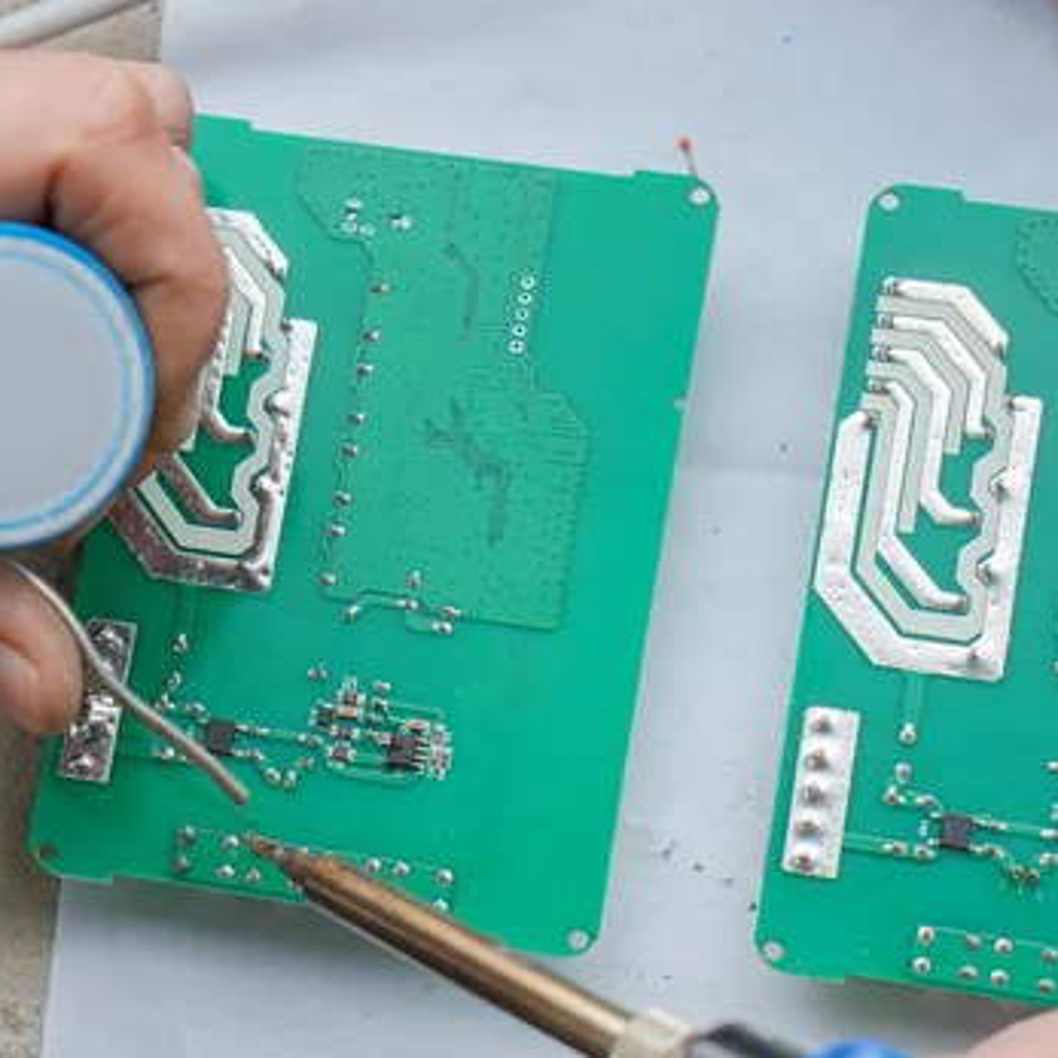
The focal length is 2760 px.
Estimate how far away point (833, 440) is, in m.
0.58
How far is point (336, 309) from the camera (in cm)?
58.1
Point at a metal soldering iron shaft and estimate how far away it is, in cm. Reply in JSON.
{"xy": [452, 949], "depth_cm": 45.7}
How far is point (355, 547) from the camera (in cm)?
57.6
